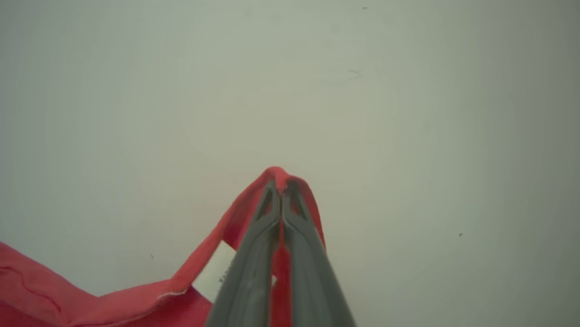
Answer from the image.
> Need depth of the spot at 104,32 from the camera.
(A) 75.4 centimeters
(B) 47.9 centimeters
(B)
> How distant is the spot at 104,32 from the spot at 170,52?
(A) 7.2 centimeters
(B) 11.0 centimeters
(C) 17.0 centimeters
(C)
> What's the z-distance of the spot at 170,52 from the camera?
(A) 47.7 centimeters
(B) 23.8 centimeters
(A)
